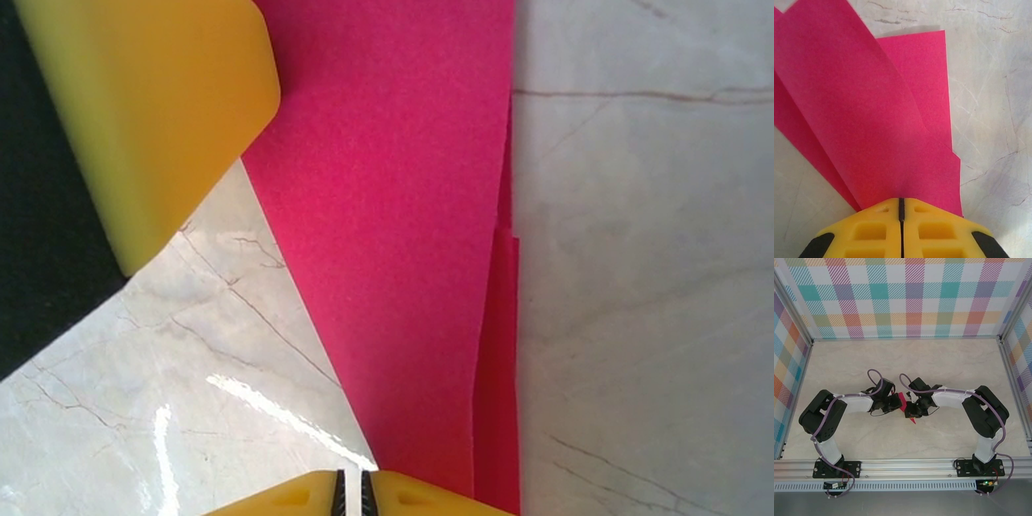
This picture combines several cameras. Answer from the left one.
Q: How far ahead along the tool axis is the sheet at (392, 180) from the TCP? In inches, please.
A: 0.2 inches.
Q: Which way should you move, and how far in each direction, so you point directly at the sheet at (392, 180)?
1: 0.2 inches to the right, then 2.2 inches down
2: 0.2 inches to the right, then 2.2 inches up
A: 2: 0.2 inches to the right, then 2.2 inches up
